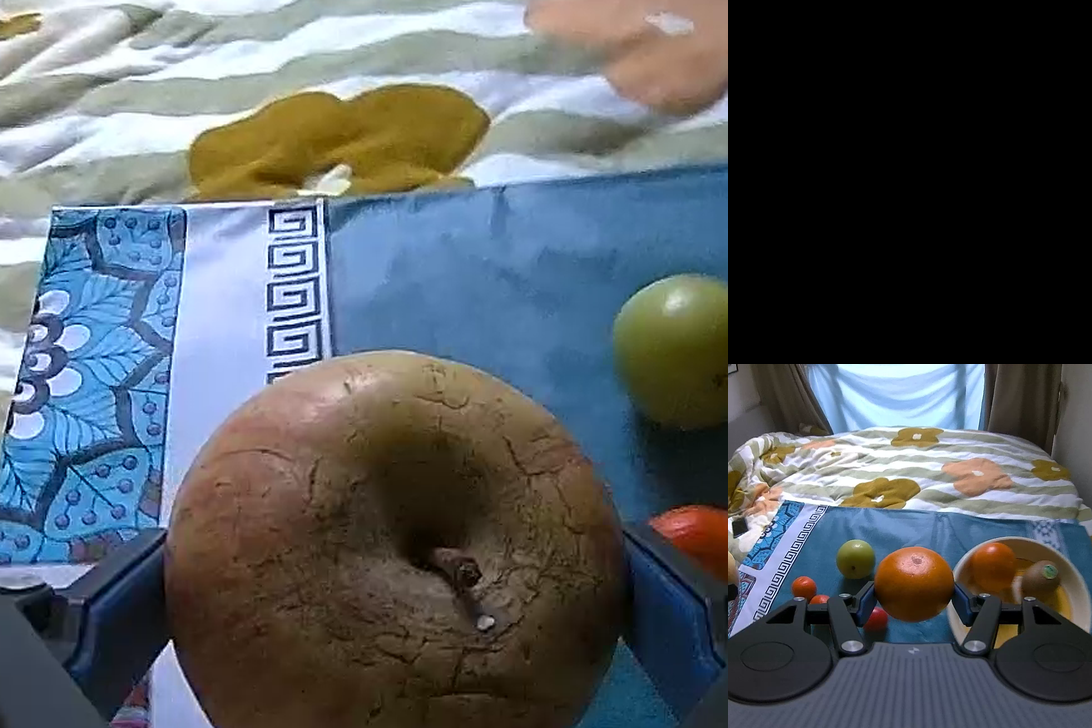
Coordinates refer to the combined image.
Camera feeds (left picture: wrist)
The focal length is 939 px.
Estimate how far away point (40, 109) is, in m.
0.86
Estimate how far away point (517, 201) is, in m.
0.42
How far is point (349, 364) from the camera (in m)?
0.13
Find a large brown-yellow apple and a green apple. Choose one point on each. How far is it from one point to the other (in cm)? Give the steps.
Large brown-yellow apple: pixel (395, 570), depth ≈ 11.6 cm
Green apple: pixel (687, 349), depth ≈ 29.7 cm
Gap in the image plane ≈ 9.8 cm
Depth gap = 29.7 - 11.6 = 18.1 cm
Total distance = √(gap in the image plane² + depth gap²) = √(9.8² + 18.1²) = 20.6 cm
